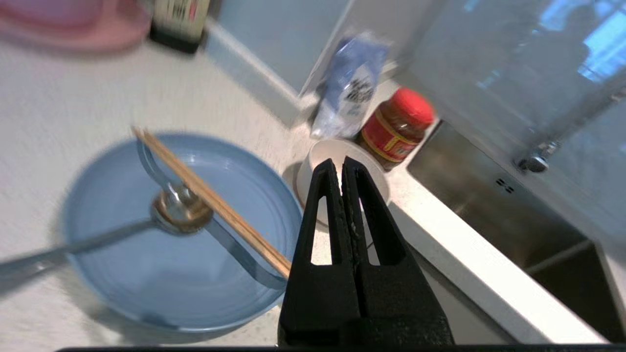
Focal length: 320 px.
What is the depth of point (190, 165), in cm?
31.8
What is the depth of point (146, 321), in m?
0.211
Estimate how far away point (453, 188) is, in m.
0.947
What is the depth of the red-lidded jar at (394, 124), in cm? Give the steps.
True size ≈ 8.4 cm
Edge pixels: (376, 108), (418, 145)
Size in pixels = sqrt((418 - 376)^2 + (145 - 108)^2) = 56 px
Distance = focal length * true size / size in pixels = 320 * 8.4 / 56 = 48.0 cm
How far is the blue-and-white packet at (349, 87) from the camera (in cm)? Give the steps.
True size ≈ 8.0 cm
Edge pixels: (325, 81), (374, 95)
Size in pixels = sqrt((374 - 325)^2 + (95 - 81)^2) = 51 px
Distance = focal length * true size / size in pixels = 320 * 8.0 / 51 = 50.2 cm
